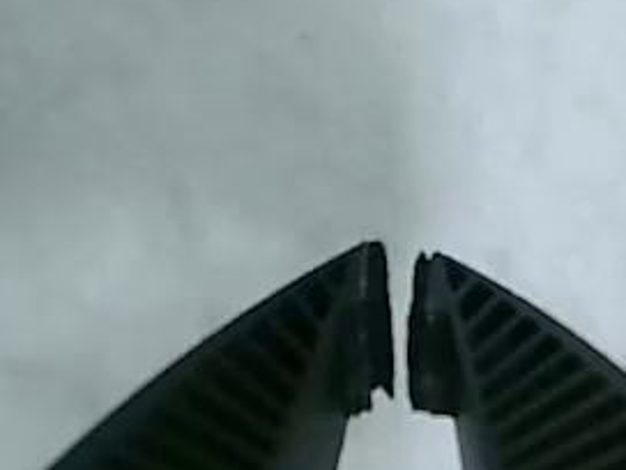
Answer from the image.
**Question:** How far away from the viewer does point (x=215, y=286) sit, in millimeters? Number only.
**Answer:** 132

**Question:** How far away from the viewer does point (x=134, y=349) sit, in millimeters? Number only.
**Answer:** 138

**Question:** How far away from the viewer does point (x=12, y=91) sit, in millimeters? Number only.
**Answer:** 124

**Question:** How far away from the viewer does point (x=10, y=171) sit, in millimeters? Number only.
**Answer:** 129

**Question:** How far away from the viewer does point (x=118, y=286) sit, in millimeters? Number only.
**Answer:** 134

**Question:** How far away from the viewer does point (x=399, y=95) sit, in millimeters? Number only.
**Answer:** 117

